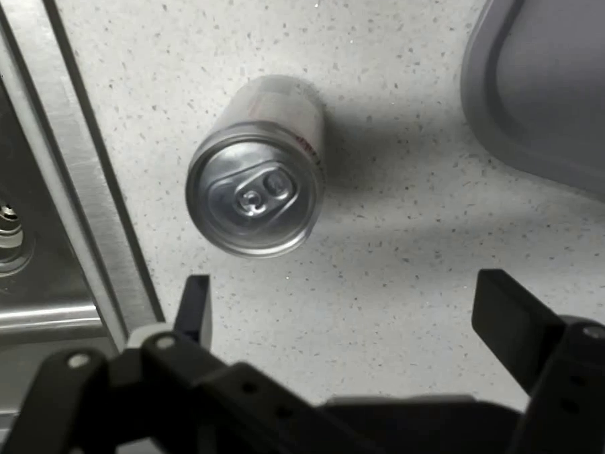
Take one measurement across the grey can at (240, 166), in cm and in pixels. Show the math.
Actual span ≈ 5.0 cm
Endpoints: (189, 166), (321, 166)
Span in the image = 321 − 189 = 132 px
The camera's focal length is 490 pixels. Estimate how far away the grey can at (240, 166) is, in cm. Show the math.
Distance from the camera = focal length × actual span / span in the image = 490 × 5.0 / 132 = 18.6 cm
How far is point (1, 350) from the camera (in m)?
0.52
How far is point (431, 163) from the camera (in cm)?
28.2
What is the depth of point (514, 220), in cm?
29.3
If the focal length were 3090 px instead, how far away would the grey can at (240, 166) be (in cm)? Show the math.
Distance from the camera = focal length × actual span / span in the image = 3090 × 5.0 / 132 = 117.0 cm
